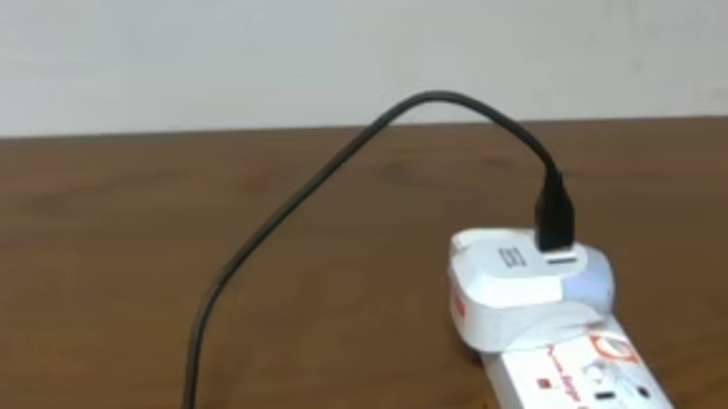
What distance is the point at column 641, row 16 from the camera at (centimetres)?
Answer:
Around 60.9 centimetres.
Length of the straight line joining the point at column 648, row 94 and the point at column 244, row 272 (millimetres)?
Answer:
About 370 millimetres.
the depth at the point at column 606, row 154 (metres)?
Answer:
0.586 metres, roughly.
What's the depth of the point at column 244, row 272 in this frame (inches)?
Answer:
Approximately 17.6 inches.
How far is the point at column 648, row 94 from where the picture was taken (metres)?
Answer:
It's about 0.639 metres away.
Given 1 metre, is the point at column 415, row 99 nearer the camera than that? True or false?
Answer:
true
